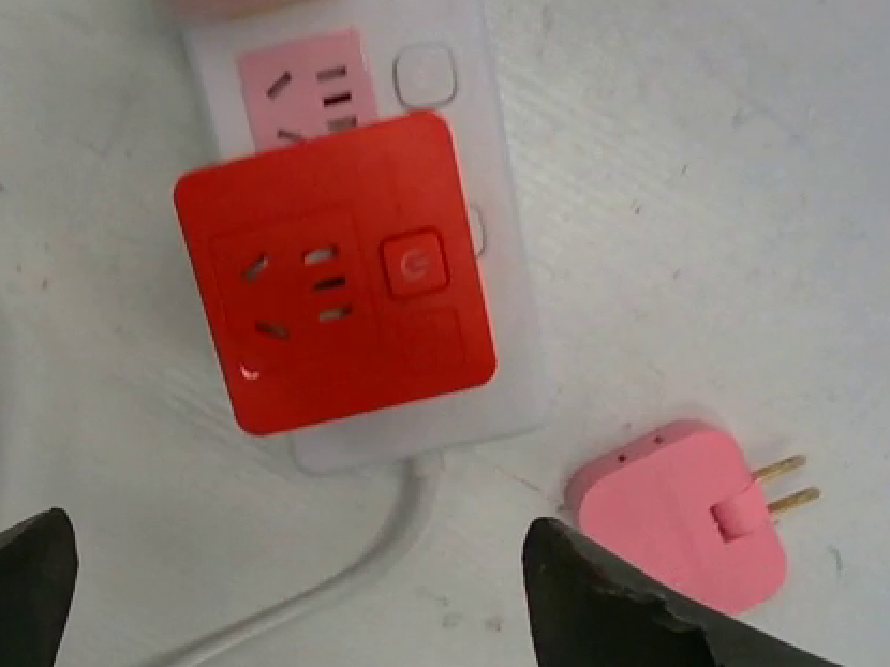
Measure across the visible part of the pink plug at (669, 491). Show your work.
True span ≈ 6.9 cm
Opposite edges: (605, 452), (786, 564)
Span in the image = √((786 − 605)² + (564 − 452)²) = 213 px
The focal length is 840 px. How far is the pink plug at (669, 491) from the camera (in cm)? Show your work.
Depth = focal length × true span / span in the image = 840 × 6.9 / 213 = 27.2 cm
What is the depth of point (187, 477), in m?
0.287
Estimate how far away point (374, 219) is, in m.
0.174
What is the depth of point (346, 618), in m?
0.300
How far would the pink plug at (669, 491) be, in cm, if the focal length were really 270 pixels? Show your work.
Depth = focal length × true span / span in the image = 270 × 6.9 / 213 = 8.7 cm
